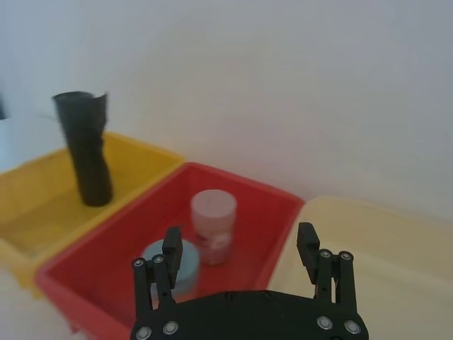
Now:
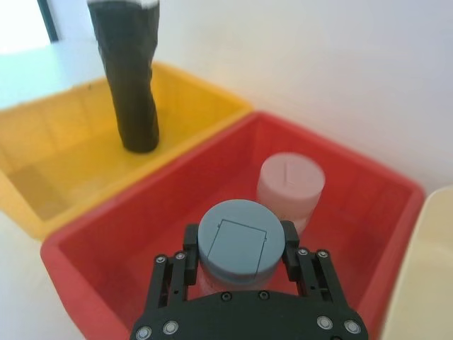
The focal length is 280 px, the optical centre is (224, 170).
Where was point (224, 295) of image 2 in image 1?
on the gripper
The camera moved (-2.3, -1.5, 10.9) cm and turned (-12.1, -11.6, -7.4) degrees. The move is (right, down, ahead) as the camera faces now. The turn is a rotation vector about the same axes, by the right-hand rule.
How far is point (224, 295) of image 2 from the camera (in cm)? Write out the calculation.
Same point in image 1: it moves with the camera, so can't triangulate
Estimated depth: about 11.4 cm
